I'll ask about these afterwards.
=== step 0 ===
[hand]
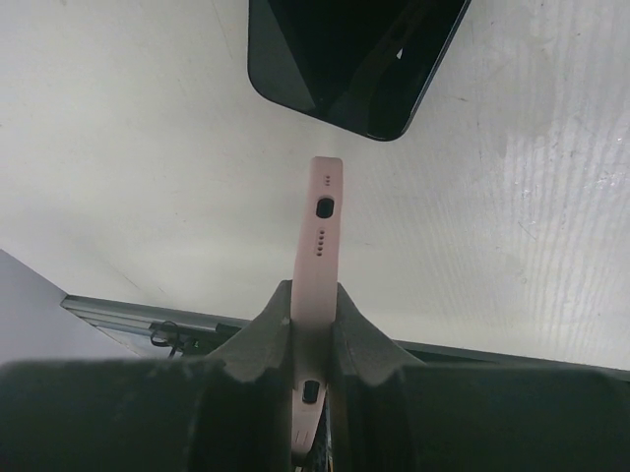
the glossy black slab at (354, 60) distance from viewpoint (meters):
0.14
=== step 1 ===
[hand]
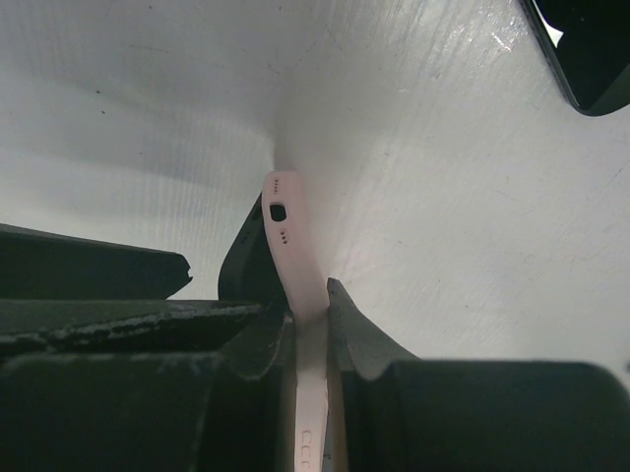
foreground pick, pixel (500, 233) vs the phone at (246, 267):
phone at (246, 267)
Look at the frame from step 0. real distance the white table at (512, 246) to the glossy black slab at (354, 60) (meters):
0.13
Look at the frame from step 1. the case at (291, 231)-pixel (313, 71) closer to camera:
case at (291, 231)
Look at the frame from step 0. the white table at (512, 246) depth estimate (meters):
0.20
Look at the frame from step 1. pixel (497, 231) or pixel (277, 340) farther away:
pixel (497, 231)
